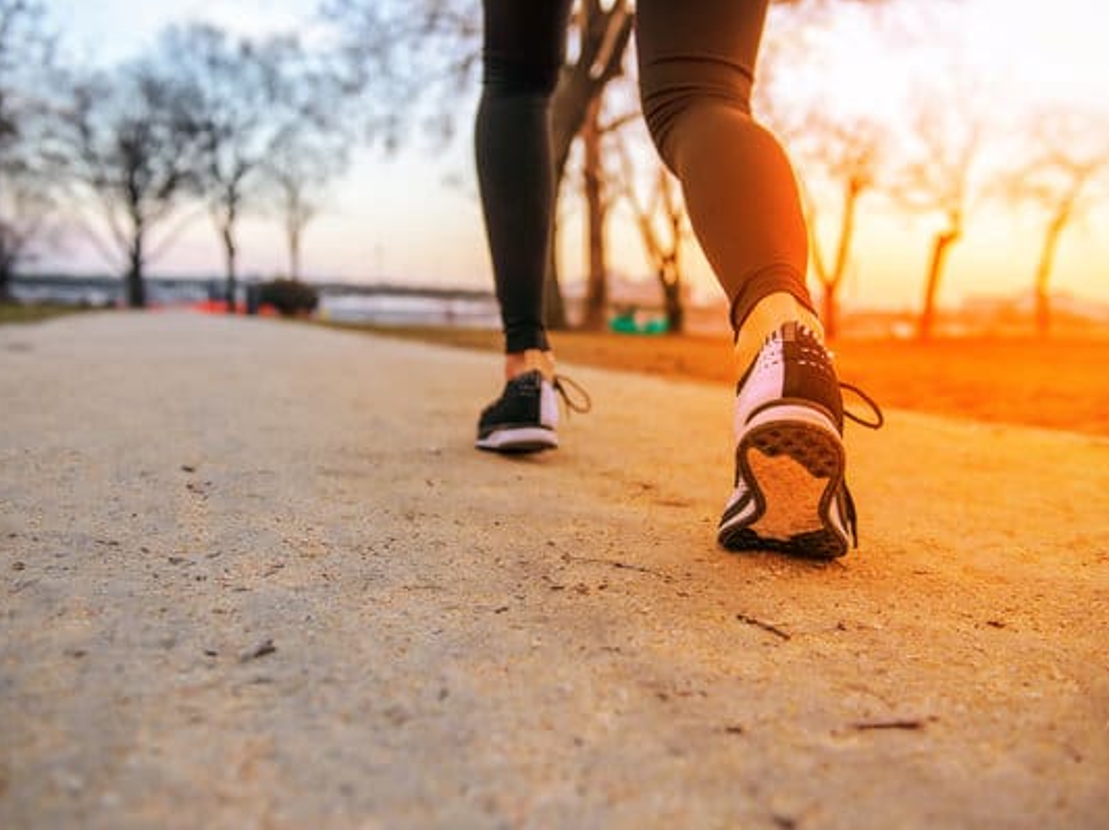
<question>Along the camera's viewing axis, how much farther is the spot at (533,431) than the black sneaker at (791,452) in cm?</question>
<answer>40.4</answer>
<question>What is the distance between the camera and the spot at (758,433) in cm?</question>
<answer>85.0</answer>
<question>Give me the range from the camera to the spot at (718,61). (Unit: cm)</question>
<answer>102.8</answer>
